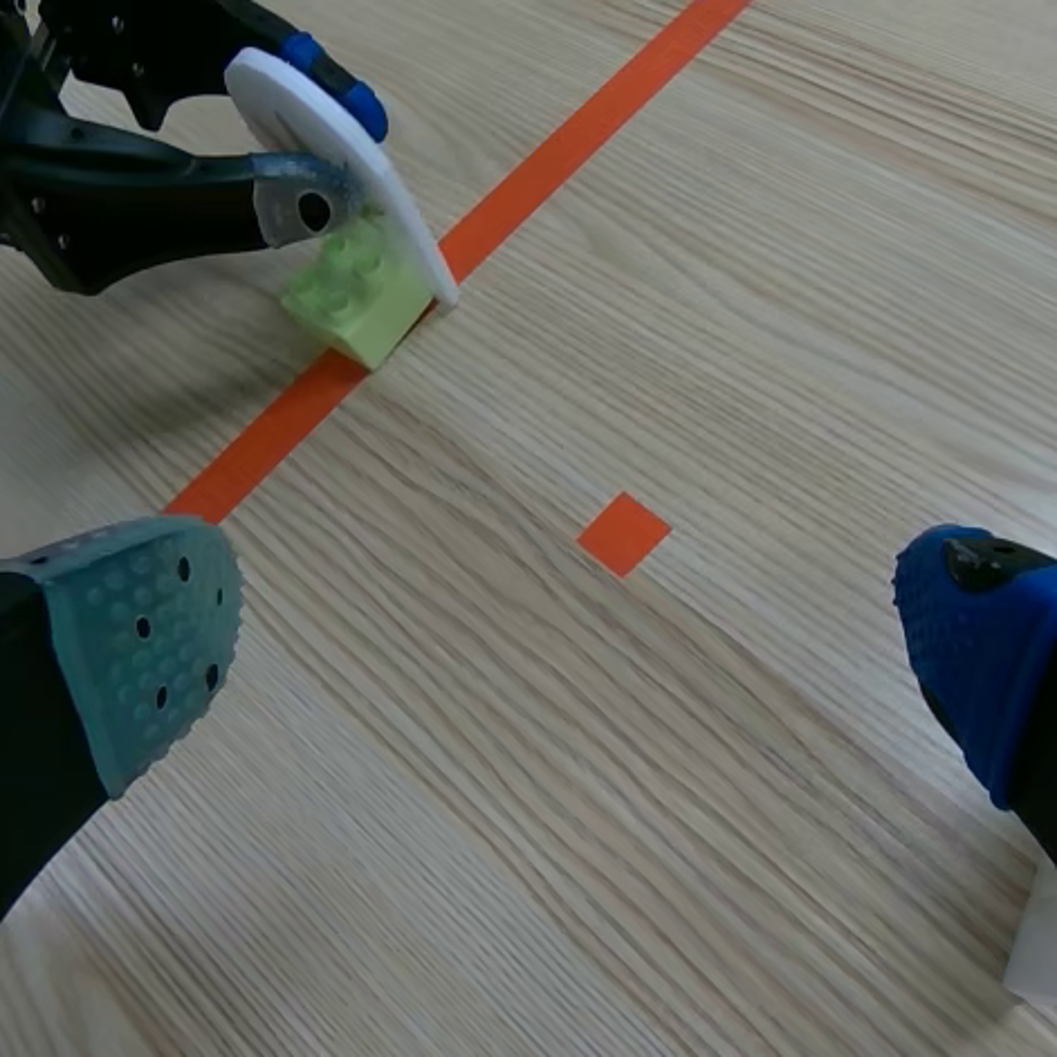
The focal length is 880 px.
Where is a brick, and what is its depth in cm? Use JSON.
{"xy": [357, 288], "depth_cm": 26.9}
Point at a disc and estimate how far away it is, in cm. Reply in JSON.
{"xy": [337, 138], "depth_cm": 23.1}
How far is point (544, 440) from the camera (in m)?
0.266
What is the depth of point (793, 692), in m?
0.223
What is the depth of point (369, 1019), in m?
0.208
